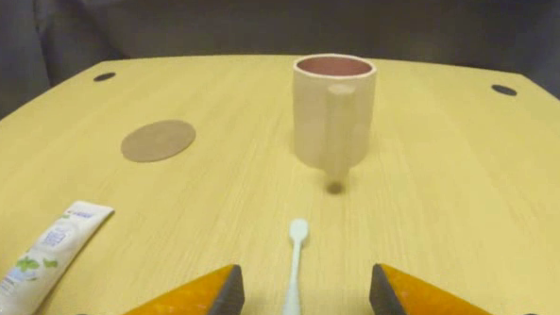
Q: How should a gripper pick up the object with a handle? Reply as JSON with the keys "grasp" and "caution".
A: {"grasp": "Close the fingers on either side of the handle that faces the camera, then lift straight up.", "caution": "Keep it upright in case there is something inside, and avoid squeezing too hard."}
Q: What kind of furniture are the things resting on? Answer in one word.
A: Table
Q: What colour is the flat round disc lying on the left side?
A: Brown
Q: Which would the camera see as farther away: the spot at pixel x=154, y=311 or the desktop at x=502, y=197?
A: The desktop at x=502, y=197 is further.
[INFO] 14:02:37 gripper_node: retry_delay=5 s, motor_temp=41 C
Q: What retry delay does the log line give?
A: 5 s
Q: Which is the more distant of the cup at x=332, y=110 and the spot at pixel x=428, y=163?
A: The spot at pixel x=428, y=163 is deeper.
